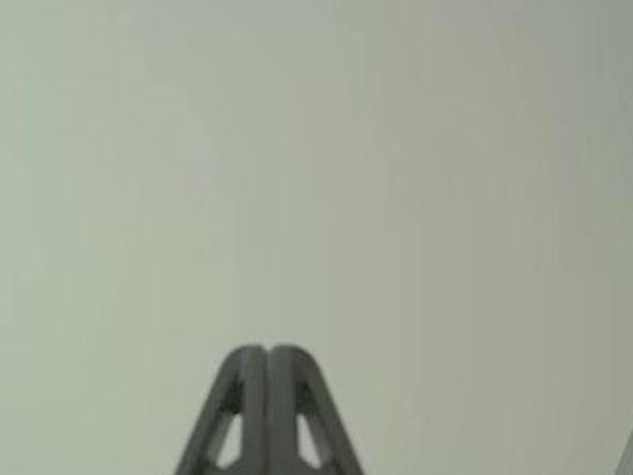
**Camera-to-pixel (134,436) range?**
33.8 in

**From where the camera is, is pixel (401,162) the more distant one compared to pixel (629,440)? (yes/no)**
No

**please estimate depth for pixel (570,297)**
31.6 in

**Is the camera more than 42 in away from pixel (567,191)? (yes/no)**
No

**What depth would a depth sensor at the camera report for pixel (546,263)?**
31.1 in

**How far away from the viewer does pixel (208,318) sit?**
31.5 in

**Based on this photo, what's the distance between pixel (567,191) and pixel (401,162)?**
6.5 in

